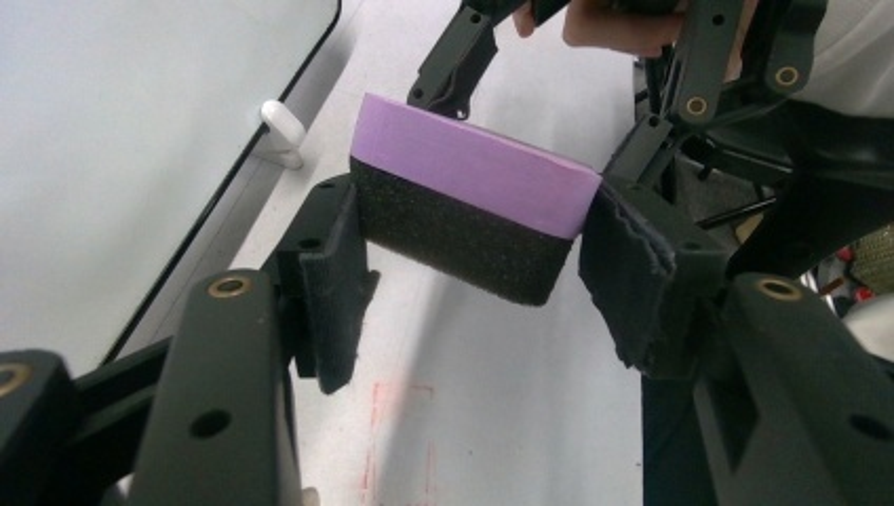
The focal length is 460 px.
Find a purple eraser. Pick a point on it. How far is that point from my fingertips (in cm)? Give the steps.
Where the fingertips would meet: pixel (467, 233), depth ≈ 10.8 cm
Purple eraser: pixel (523, 184), depth ≈ 9.5 cm
Ahead = object depth - fingertip depth = 9.5 - 10.8 = -1.3 cm
Right of the fingertips ≈ 1.1 cm
Down from the fingertips ≈ -1.0 cm
Straight-line distance = sqrt(ahead^2 + right^2 + down^2) = sqrt((-1.3)^2 + 1.1^2 + (-1.0)^2) = 2.0 cm
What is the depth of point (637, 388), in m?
0.21
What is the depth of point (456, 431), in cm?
18.0
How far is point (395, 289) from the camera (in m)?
0.21
